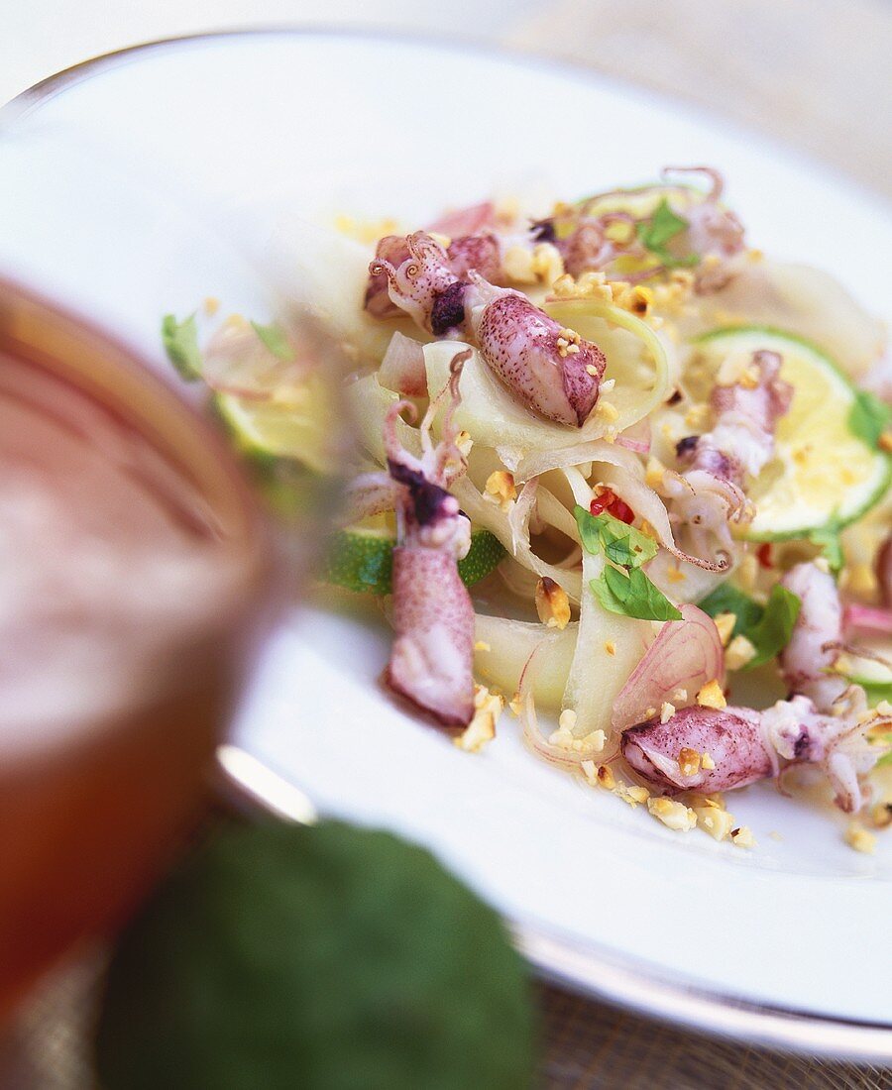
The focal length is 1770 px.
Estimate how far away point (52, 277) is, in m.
0.242
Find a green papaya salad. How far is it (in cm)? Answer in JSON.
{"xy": [599, 489], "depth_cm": 34.0}
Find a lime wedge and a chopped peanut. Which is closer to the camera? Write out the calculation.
Lime wedge: pixel (806, 442), depth ≈ 39.7 cm
Chopped peanut: pixel (481, 720), depth ≈ 30.9 cm
Comparison: 30.9 < 39.7
Answer: chopped peanut
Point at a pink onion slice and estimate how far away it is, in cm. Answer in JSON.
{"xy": [672, 668], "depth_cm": 33.6}
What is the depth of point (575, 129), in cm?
46.1
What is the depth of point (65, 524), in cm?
22.5
